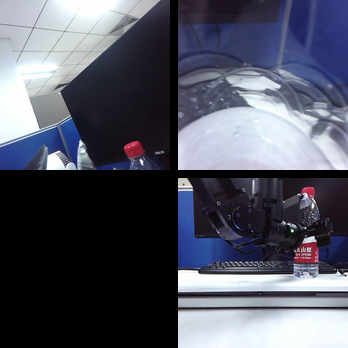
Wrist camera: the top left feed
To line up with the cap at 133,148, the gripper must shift right.
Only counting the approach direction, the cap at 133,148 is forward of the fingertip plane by 9.7 cm.
